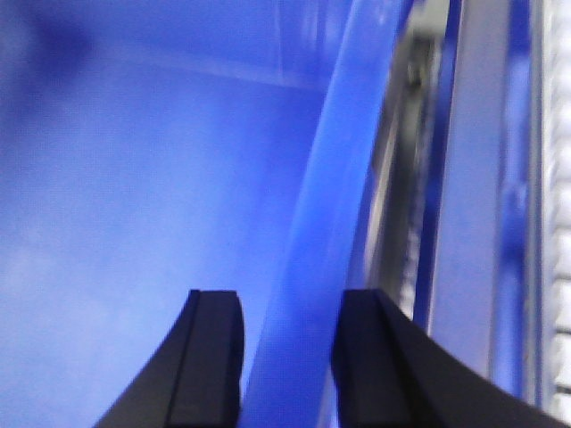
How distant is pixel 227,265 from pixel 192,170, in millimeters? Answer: About 71 mm.
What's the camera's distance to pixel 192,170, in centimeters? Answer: Its depth is about 29.5 cm.
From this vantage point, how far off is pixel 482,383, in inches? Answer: 2.9 in.
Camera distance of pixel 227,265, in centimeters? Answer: The depth is 26.9 cm.
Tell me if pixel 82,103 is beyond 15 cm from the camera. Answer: yes
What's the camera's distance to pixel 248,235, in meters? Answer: 0.281 m or so.
